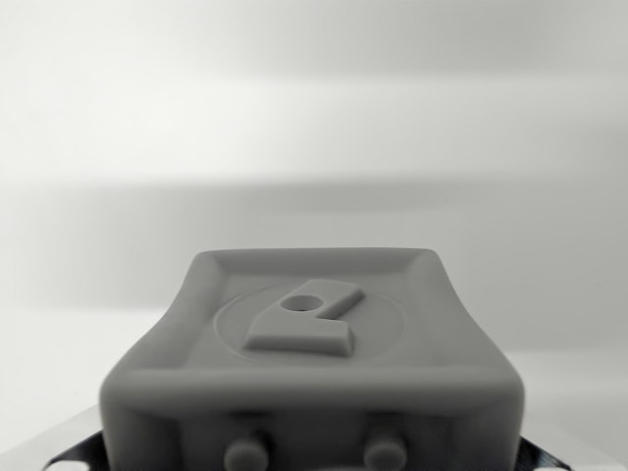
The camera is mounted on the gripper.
How far away from the viewer does the surface at x=252, y=247 sit? Roughly is fine. Reply in plain English.
The surface at x=252, y=247 has a depth from the camera of 153 mm.
Give me the depth of the surface at x=81, y=366. Roughly is fine. Reply in plain English.
The estimated depth of the surface at x=81, y=366 from the camera is 165 mm.
i need the depth for the surface at x=30, y=392
Roughly is fine. Reply in plain English.
Judging by eye, the surface at x=30, y=392 is 168 mm from the camera.
Now find how far the surface at x=549, y=17 is from the surface at x=495, y=157. Roughly is fine. Reply in plain English.
Measured point to point, the surface at x=495, y=157 and the surface at x=549, y=17 are 39 mm apart.
In this image, is the surface at x=549, y=17 over 300 mm away from the camera? True or false?
False
Tell me how far into the scene the surface at x=495, y=157 sits, measured from the camera. Roughly is fine. Reply in plain English.
The distance between the lens and the surface at x=495, y=157 is 146 mm.
How far away does the surface at x=241, y=196 sit from the point where this was shot? Roughly is fine. Reply in plain English.
The camera depth at the surface at x=241, y=196 is 149 mm.
If I drew a straight line from the surface at x=241, y=196 to the surface at x=30, y=392, how long would it be? Roughly is fine. Reply in plain English.
From the surface at x=241, y=196 to the surface at x=30, y=392 it is 100 mm.
